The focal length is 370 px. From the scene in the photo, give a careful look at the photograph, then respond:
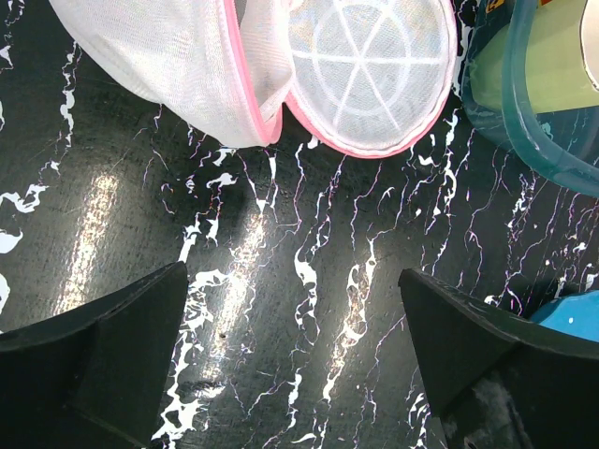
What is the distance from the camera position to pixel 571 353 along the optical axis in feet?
0.215

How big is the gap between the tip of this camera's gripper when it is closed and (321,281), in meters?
0.173

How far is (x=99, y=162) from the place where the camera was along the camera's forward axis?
251 millimetres

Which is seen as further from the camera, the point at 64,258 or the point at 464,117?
the point at 464,117

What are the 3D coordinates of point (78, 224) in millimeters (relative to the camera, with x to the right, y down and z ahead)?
(-155, -3, 252)

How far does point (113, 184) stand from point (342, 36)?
20.8cm

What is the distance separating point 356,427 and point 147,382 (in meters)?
0.303

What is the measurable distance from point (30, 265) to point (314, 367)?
236 mm

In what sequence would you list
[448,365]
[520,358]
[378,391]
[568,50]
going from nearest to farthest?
[520,358] < [448,365] < [568,50] < [378,391]

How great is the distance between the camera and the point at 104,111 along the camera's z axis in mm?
248

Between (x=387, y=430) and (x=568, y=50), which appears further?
(x=387, y=430)

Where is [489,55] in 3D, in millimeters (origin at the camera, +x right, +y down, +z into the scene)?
(158, -145, 303)

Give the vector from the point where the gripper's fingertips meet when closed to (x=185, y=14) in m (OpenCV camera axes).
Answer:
(-0.057, -0.128, 0.035)

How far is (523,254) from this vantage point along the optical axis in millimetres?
395

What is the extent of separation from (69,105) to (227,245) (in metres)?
0.144

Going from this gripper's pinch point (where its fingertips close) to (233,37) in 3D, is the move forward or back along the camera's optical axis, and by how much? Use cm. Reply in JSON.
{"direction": "forward", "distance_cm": 2.9}

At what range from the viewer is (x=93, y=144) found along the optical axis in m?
0.248

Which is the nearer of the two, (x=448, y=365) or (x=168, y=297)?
(x=448, y=365)

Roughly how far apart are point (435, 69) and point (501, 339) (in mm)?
289

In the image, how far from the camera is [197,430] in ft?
0.989

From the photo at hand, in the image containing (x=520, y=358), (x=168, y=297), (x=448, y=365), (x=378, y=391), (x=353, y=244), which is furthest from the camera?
(x=378, y=391)

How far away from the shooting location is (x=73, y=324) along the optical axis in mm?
84

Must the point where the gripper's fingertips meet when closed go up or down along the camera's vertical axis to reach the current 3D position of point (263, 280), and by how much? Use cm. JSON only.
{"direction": "down", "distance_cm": 2.4}

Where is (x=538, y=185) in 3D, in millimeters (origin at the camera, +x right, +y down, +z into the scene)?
(256, -46, 389)

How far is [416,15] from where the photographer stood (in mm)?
297

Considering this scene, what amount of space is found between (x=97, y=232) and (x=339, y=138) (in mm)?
191

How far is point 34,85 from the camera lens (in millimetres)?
233
